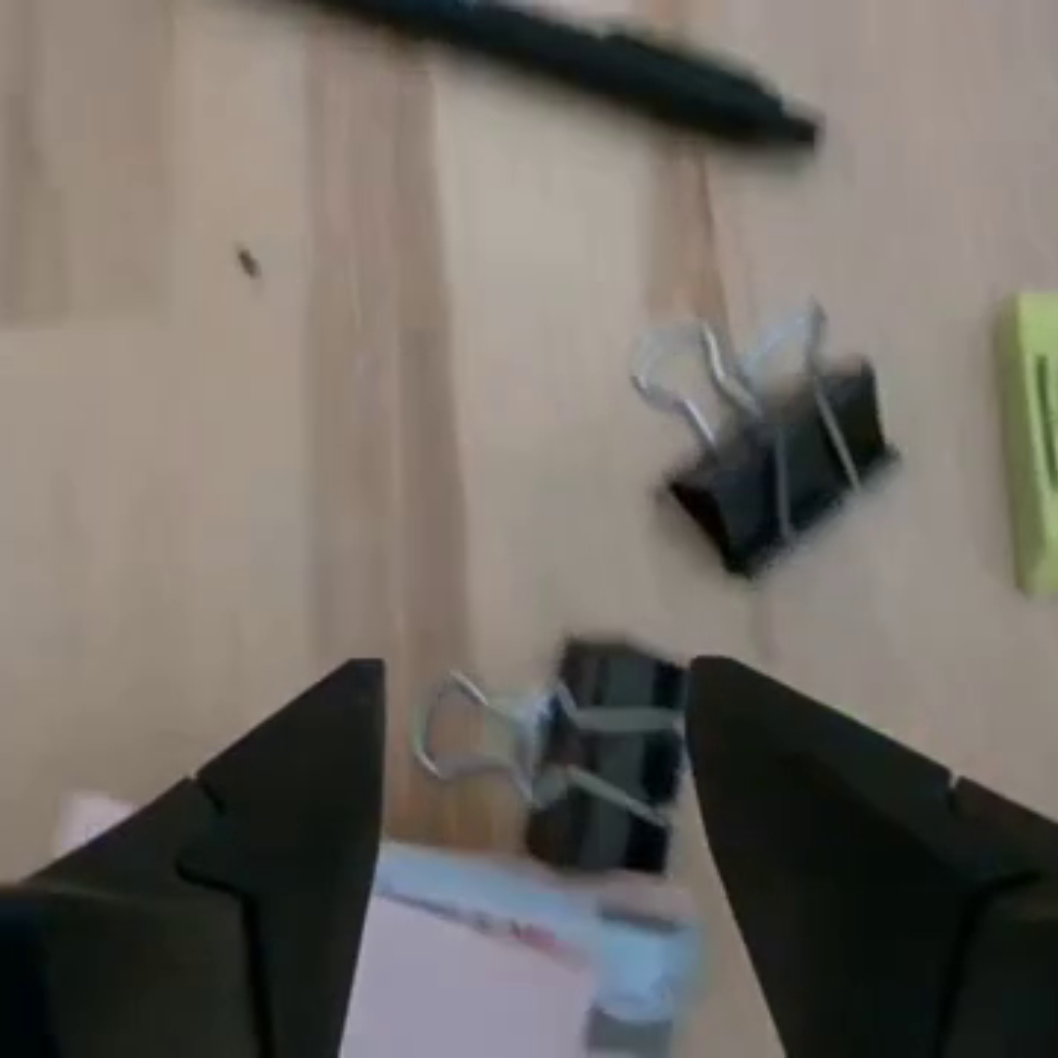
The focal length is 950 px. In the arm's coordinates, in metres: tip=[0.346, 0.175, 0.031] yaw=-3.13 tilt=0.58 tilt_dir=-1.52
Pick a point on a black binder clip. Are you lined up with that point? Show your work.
Black binder clip: at (571, 756)
Spot straight below the gripper: (516, 709)
Gap right in the picture ≈ 0.008 m
Gap up in the picture ≈ -0.007 m
Picture right, in the arm's axes = (cos(yaw), sin(yaw)) = (cos(-3.13), sin(-3.13)) = (-1.000, -0.012)
Picture up, in the arm's axes = (-sin(yaw), cos(yaw)) = (0.012, -1.000)
Move = gap right × picture right + gap up × picture up = 0.008 × (-1.000, -0.012) + (-0.007) × (0.012, -1.000) = (-0.008, 0.007) m
Target = tip + move = (0.346, 0.175) + (-0.008, 0.007) = (0.338, 0.182) m
Length of the move = √((-0.008)² + 0.007²) = 0.011 m
Lined up (within 0.02 m)? 0.011 < 0.02, so yes
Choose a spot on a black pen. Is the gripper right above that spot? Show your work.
Black pen: at (586, 60)
Spot straight below the gripper: (516, 709)
Gap right in the picture ≈ 0.013 m
Gap up in the picture ≈ 0.112 m
Picture right, in the arm's axes = (cos(yaw), sin(yaw)) = (cos(-3.13), sin(-3.13)) = (-1.000, -0.012)
Picture up, in the arm's axes = (-sin(yaw), cos(yaw)) = (0.012, -1.000)
Move = gap right × picture right + gap up × picture up = 0.013 × (-1.000, -0.012) + 0.112 × (0.012, -1.000) = (-0.012, -0.112) m
Target = tip + move = (0.346, 0.175) + (-0.012, -0.112) = (0.334, 0.063) m
Length of the move = √((-0.012)² + (-0.112)²) = 0.113 m
Lined up (within 0.02 m)? 0.113 ≥ 0.02, so no
